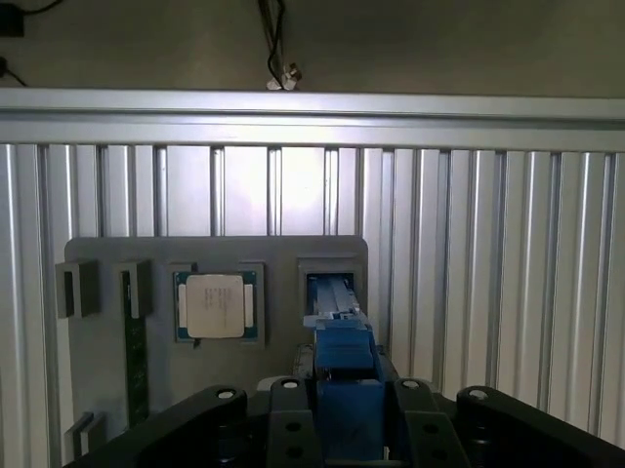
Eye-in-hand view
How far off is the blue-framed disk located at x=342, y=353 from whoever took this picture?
It's 0.126 m away.
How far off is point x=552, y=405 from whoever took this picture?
It's 0.283 m away.
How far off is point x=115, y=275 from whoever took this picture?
It's 0.237 m away.
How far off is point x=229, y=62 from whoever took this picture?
It's 1.073 m away.
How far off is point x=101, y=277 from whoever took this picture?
It's 0.259 m away.
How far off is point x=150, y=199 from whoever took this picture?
It's 0.266 m away.
